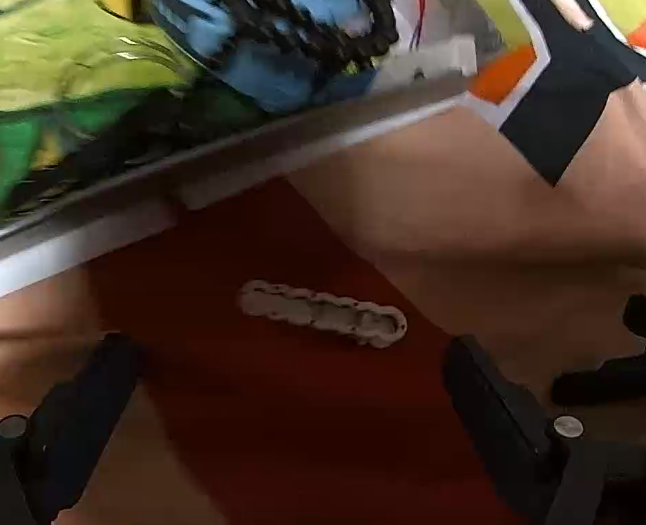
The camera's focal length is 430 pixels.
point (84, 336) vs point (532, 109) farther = point (532, 109)
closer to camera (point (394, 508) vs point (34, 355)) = point (34, 355)
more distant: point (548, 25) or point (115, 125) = point (548, 25)
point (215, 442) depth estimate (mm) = 113
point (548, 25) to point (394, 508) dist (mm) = 242
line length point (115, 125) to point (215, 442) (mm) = 98
